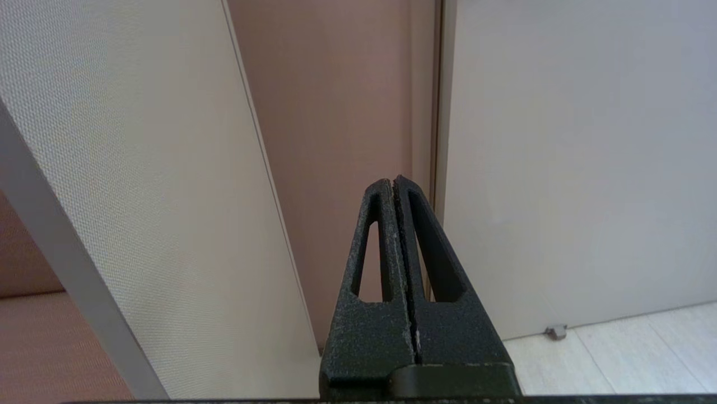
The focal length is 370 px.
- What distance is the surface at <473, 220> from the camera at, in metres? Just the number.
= 0.702
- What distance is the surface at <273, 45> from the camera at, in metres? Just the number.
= 0.551
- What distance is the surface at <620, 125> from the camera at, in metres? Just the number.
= 0.610
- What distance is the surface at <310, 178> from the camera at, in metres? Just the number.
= 0.687
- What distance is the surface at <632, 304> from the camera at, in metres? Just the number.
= 0.934
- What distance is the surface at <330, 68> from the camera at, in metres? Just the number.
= 0.576
